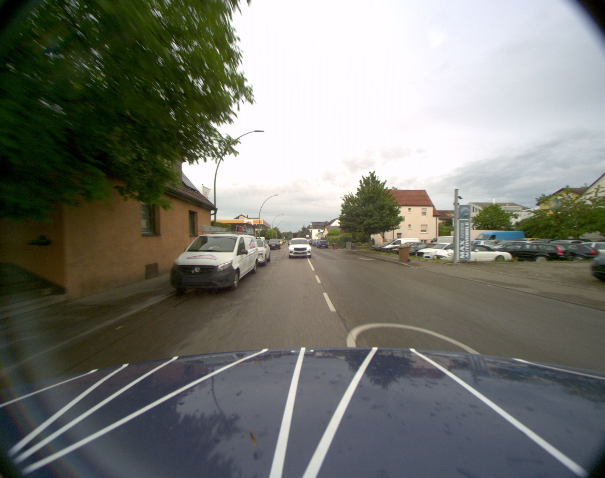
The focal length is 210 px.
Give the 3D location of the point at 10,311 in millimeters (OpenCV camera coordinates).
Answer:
(-6164, 1470, 4462)

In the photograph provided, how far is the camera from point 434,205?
3807 centimetres

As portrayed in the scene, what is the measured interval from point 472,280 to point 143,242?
43.7 feet

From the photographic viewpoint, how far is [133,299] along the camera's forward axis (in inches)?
240

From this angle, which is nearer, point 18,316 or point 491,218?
point 18,316

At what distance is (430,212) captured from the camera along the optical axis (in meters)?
36.6

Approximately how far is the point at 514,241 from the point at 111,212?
33763 mm

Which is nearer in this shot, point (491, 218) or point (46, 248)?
point (46, 248)

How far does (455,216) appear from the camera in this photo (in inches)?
494

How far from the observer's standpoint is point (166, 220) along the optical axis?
9611 millimetres

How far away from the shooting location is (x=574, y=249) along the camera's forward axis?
1512 cm

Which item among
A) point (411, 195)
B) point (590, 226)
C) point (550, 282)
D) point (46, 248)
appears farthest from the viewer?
point (411, 195)

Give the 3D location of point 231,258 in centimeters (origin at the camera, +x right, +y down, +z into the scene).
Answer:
(-232, 54, 685)

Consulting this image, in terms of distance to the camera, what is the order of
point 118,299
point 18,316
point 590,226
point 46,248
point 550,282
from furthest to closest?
point 590,226
point 550,282
point 118,299
point 46,248
point 18,316

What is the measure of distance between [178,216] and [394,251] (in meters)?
18.7

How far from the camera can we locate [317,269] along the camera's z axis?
38.4ft

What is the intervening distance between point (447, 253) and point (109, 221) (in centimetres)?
1754

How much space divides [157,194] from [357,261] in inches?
522

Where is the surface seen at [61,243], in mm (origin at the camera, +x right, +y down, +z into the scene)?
(-5938, 40, 5196)

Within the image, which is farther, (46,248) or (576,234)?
(576,234)

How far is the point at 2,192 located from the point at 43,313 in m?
2.90

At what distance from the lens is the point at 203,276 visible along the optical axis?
5933 mm

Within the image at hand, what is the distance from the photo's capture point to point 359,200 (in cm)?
2506
